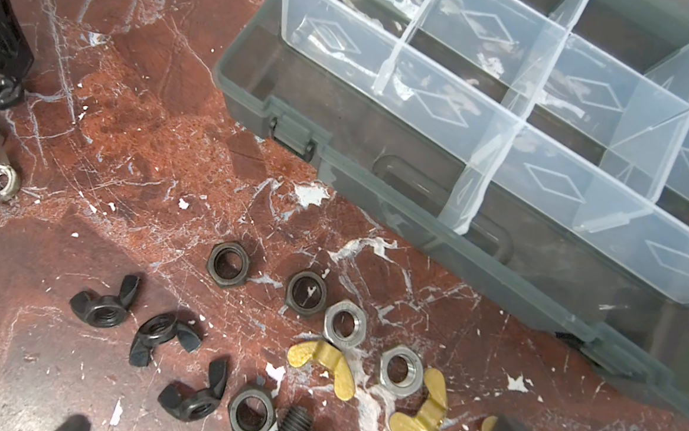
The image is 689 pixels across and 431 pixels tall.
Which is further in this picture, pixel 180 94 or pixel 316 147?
pixel 180 94

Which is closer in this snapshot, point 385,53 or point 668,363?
point 385,53

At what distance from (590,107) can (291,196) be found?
191 mm

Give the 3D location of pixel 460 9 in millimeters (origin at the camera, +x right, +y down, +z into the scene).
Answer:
(68, -118, 256)

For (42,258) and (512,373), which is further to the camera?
(512,373)

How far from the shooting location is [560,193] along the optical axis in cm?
24.3

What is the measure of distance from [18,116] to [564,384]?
0.36 meters

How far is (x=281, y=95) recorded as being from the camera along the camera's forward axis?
0.841ft

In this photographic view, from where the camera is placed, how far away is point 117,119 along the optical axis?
0.769ft

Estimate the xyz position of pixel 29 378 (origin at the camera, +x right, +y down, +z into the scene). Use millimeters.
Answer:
(-172, 83, 196)

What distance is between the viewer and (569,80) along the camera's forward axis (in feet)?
0.86

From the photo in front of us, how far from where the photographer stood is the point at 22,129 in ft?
0.73

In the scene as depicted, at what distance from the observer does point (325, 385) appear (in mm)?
227

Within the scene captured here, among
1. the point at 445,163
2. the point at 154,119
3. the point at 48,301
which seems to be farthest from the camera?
the point at 445,163

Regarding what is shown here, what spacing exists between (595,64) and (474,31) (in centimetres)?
6.7

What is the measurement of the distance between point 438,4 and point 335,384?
0.22 m

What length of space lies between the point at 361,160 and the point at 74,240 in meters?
0.18

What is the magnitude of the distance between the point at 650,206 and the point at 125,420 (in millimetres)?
285

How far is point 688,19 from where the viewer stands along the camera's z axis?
0.885 feet

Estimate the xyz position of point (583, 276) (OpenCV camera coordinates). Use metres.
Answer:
(0.143, 0.035, 0.270)

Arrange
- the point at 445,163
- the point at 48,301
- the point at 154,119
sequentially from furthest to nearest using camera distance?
the point at 445,163 > the point at 154,119 > the point at 48,301

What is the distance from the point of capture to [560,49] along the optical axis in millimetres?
233

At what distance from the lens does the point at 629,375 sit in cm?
22.1
